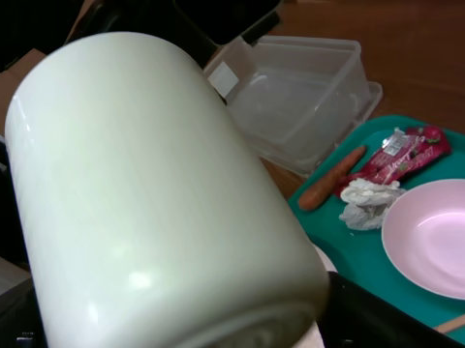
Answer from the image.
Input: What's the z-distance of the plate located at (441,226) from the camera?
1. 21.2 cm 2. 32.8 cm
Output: 2. 32.8 cm
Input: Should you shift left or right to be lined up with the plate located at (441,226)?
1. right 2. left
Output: 1. right
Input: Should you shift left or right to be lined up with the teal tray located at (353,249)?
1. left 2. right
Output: 2. right
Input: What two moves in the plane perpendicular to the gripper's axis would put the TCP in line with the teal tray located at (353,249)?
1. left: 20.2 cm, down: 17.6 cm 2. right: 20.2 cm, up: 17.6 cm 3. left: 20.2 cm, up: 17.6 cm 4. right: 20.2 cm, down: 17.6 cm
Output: 4. right: 20.2 cm, down: 17.6 cm
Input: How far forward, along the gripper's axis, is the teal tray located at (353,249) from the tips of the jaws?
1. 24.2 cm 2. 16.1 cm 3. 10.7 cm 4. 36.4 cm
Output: 1. 24.2 cm
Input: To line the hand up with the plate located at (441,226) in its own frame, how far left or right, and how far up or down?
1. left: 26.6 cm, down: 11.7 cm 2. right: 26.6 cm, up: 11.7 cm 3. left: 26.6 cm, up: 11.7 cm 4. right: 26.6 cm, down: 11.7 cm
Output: 4. right: 26.6 cm, down: 11.7 cm
